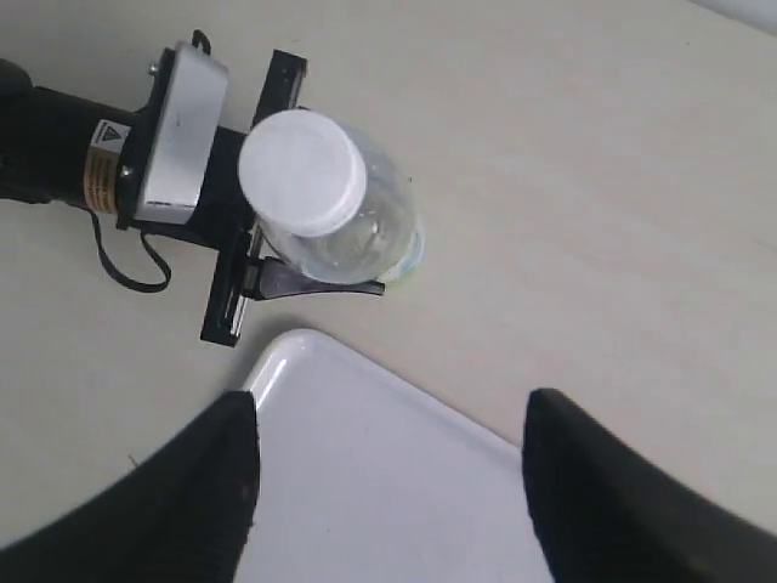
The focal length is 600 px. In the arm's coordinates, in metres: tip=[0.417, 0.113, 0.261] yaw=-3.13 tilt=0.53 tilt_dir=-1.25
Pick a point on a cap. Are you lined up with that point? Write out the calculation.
Cap: pixel (301, 170)
Where the gripper would land: (453, 379)
Error right in the image ≈ -0.036 m
Error up in the image ≈ 0.071 m
Image right, in the arm's axes = (cos(yaw), sin(yaw)) = (cos(-3.13), sin(-3.13)) = (-1.000, -0.012)
Image up, in the arm's axes = (-sin(yaw), cos(yaw)) = (0.012, -1.000)
Move = error right * image right + error up * image up = -0.036 * (-1.000, -0.012) + 0.071 * (0.012, -1.000) = (0.037, -0.071) m
New position = tip + move = (0.417, 0.113) + (0.037, -0.071) = (0.454, 0.042) m
Distance to move = sqrt(0.037^2 + (-0.071)^2) = 0.080 m
Lined up (within 0.02 m)? 0.080 >= 0.02, so no
